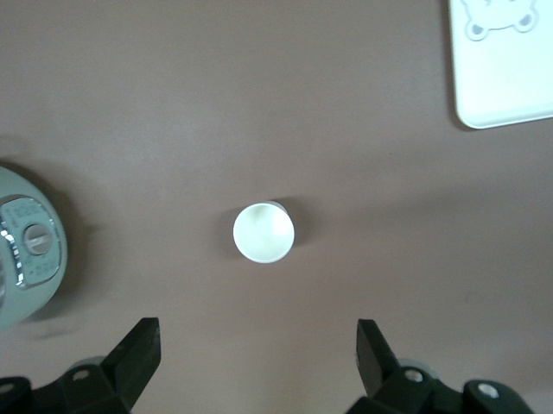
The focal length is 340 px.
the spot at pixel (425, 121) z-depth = 0.471 m
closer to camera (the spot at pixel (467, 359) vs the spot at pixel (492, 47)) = the spot at pixel (492, 47)
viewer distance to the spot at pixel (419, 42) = 0.452 m
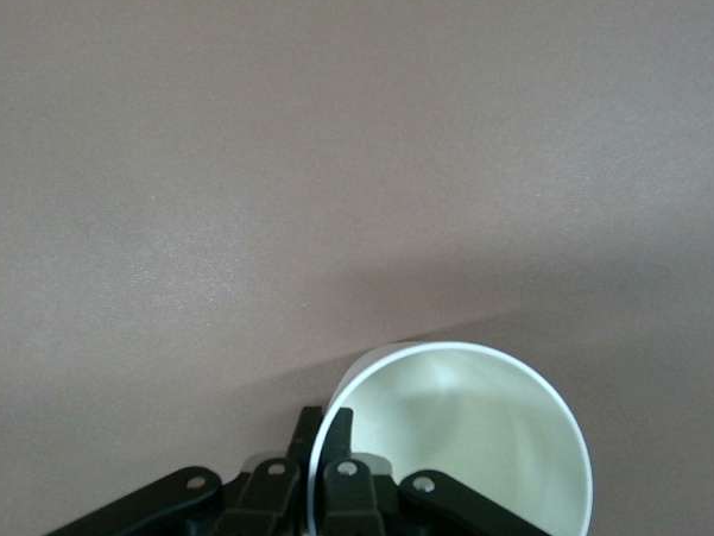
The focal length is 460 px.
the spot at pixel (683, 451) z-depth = 0.200 m
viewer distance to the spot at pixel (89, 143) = 0.200 m
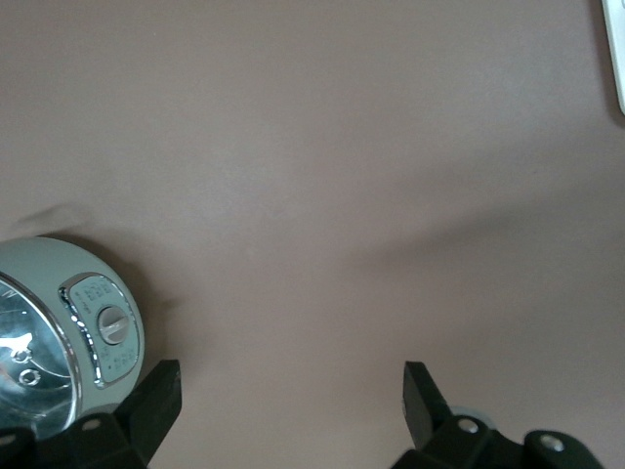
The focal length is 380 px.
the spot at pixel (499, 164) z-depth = 0.424 m
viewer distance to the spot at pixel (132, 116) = 0.447 m
